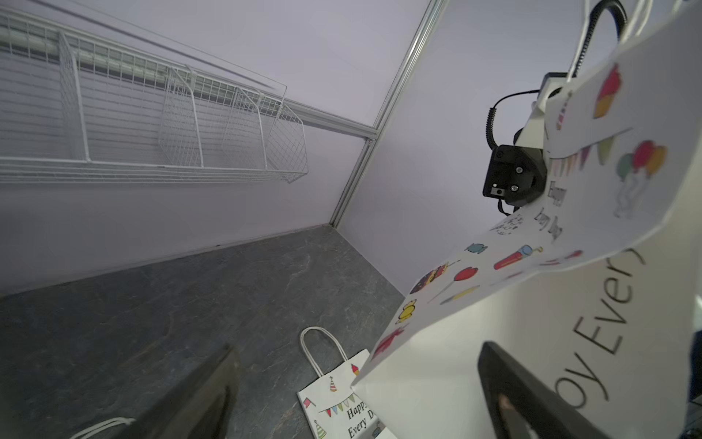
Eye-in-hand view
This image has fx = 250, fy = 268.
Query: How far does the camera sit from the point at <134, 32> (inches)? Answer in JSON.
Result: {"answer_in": 13.9}
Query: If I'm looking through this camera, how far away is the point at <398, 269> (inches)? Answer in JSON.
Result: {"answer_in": 35.3}
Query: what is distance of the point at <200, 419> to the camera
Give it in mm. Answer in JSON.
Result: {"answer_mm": 79}
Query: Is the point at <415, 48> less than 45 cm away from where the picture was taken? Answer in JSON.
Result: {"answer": false}
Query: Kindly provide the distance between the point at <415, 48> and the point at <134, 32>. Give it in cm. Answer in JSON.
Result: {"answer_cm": 73.7}
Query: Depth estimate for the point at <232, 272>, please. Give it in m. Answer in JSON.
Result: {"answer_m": 0.616}
